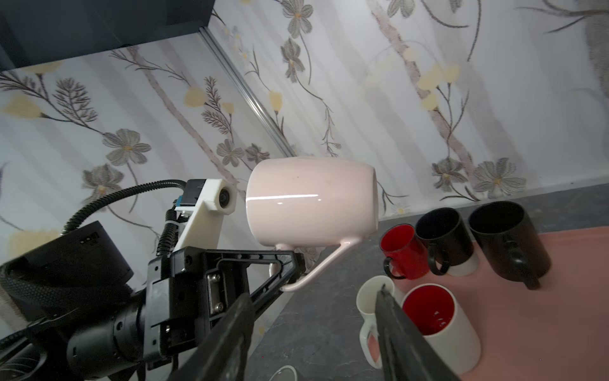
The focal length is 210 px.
**Question:** distance from camera to the tray @ (527, 312)?
**Answer:** 312 mm

**Question:** What depth would a depth sensor at the camera report for the spot at pixel (211, 29)?
**Answer:** 849 mm

**Question:** Depth of the spot at pixel (516, 176) from the viewer?
**Answer:** 510 mm

**Question:** How far is the spot at pixel (427, 45) from me, looking through this camera?
**Answer:** 492 mm

**Question:** Give me the depth of the spot at pixel (400, 187).
**Answer:** 720 mm

**Question:** For this image, is the camera closer to the spot at pixel (567, 161) or not, when compared with the spot at pixel (135, 166)?
**Answer:** yes

**Question:** Less than 500 mm between the lens and the spot at pixel (326, 76)?
**Answer:** no

